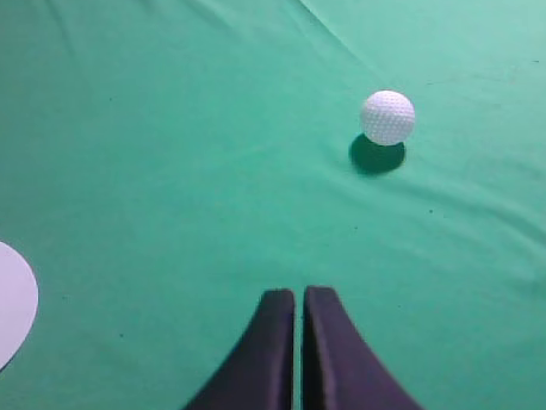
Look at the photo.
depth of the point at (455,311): 33.9 cm
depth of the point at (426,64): 50.2 cm
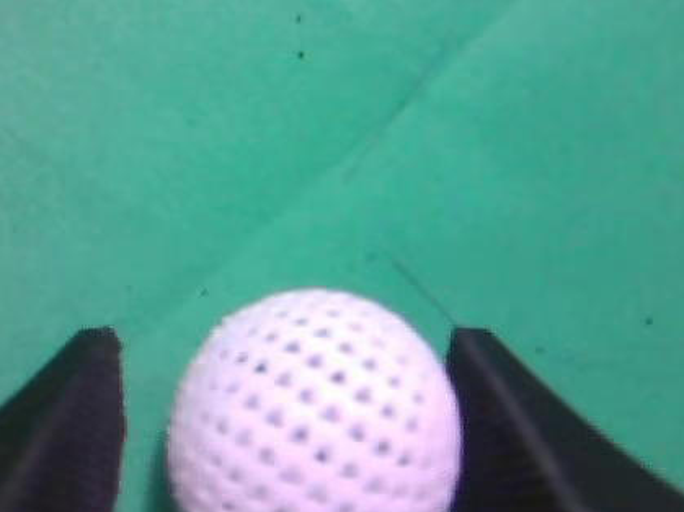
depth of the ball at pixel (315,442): 9.8 cm
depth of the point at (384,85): 13.3 cm
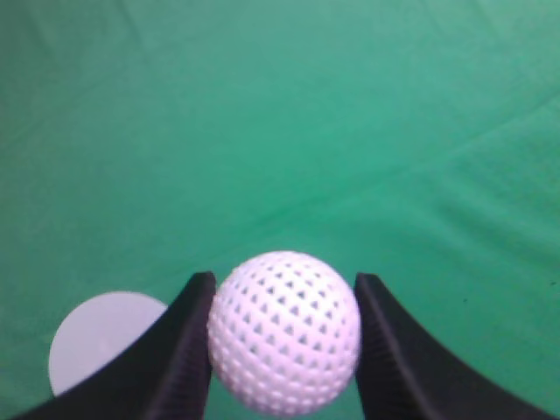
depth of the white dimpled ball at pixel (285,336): 9.2 cm
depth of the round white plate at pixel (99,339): 33.7 cm
